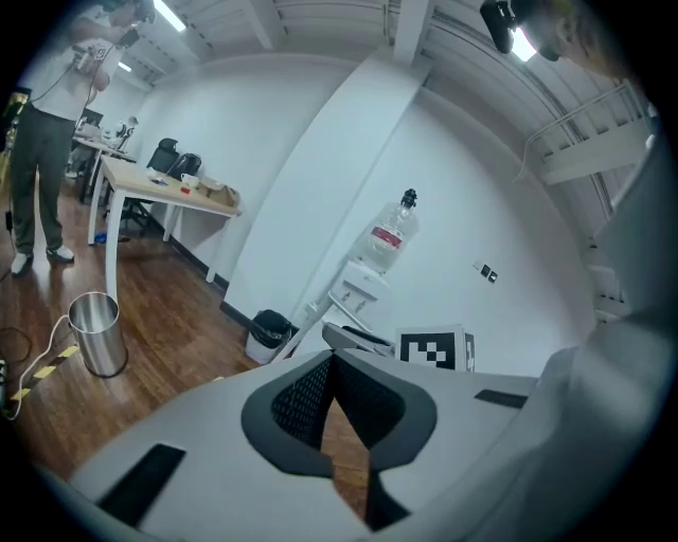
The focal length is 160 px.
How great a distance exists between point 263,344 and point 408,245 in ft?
4.063

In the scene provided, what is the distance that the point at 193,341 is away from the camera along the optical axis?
2.398ft

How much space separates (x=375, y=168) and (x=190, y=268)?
1955 millimetres

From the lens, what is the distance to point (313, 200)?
3.202 feet

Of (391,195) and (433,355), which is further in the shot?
(391,195)

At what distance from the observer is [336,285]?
97.2cm

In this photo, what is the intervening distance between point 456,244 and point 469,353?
1.377 m

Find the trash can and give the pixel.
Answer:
[267, 332]

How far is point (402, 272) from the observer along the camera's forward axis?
1208 millimetres

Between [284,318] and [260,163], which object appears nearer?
[284,318]

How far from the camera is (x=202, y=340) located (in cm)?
78.4

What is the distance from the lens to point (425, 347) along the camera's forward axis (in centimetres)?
12.8

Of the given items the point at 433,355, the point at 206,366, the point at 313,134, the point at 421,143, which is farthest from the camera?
the point at 421,143

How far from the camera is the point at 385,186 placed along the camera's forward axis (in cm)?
115.3

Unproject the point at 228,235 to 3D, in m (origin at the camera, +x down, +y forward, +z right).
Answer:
(-0.278, 1.305, -0.980)

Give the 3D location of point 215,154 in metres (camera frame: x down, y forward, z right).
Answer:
(-1.167, 1.227, -1.238)

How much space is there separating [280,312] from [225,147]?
1709 millimetres

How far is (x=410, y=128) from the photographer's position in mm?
1067
